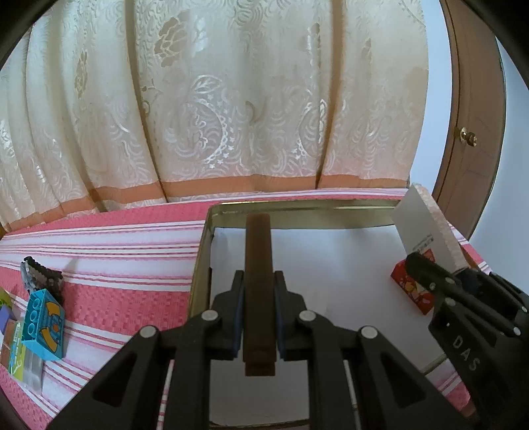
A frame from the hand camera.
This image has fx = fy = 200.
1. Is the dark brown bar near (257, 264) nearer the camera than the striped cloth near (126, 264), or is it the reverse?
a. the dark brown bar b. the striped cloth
a
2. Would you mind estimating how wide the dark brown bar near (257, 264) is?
0.015 metres
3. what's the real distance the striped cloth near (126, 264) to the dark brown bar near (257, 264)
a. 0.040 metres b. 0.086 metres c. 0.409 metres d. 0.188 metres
d
